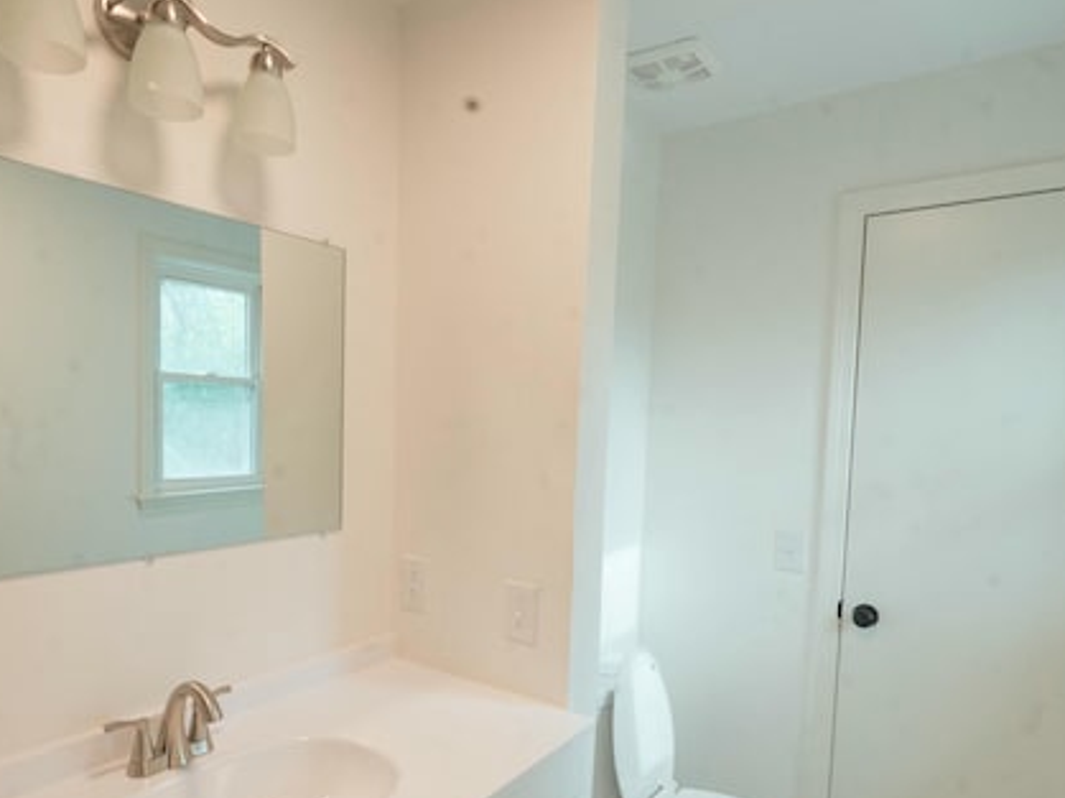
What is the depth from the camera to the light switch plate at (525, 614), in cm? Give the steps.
Edges: (524, 582), (521, 646)
Real span parallel to the image plane ~ 13.0 cm
Span in the image = sqrt((524 - 521)**2 + (646 - 582)**2) = 64 px
Focal length ~ 700 px
Distance from the camera = focal length * real span / span in the image = 700 * 13.0 / 64 = 142.2 cm
